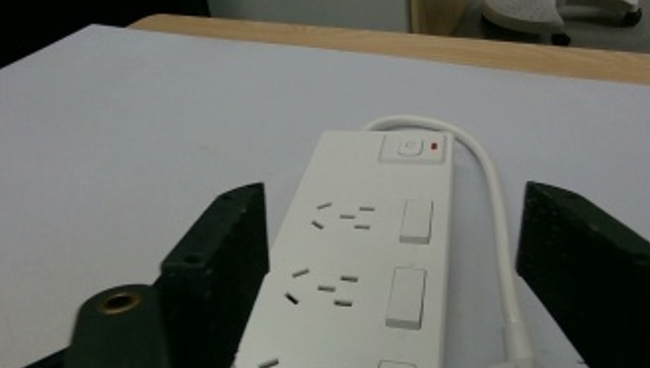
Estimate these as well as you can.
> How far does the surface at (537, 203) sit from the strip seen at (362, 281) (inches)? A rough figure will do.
4 inches
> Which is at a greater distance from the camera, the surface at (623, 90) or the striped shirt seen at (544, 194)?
no striped shirt in view
